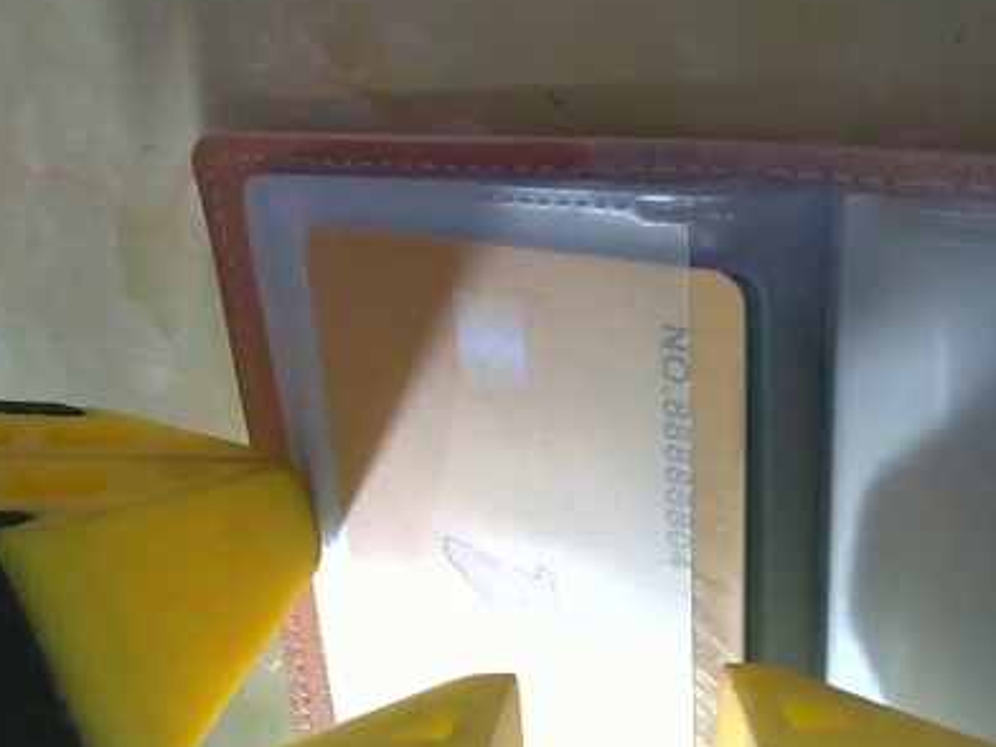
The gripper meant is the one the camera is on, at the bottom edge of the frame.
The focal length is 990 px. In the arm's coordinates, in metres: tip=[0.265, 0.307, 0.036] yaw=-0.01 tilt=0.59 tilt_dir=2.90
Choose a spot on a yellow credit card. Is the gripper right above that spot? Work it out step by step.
Yellow credit card: pixel (517, 407)
Where the gripper would land: (681, 651)
Gap right in the picture ≈ -0.019 m
Gap up in the picture ≈ 0.024 m
Picture right, in the arm's axes = (cos(yaw), sin(yaw)) = (cos(-0.01), sin(-0.01)) = (1.000, -0.010)
Picture up, in the arm's axes = (-sin(yaw), cos(yaw)) = (0.010, 1.000)
Move = gap right · picture right + gap up · picture up = -0.019 · (1.000, -0.010) + 0.024 · (0.010, 1.000) = (-0.019, 0.024) m
Goal = tip + move = (0.265, 0.307) + (-0.019, 0.024) = (0.246, 0.331) m
Length of the move = √((-0.019)² + 0.024²) = 0.031 m
Lined up (within 0.02 m)? 0.031 ≥ 0.02, so no
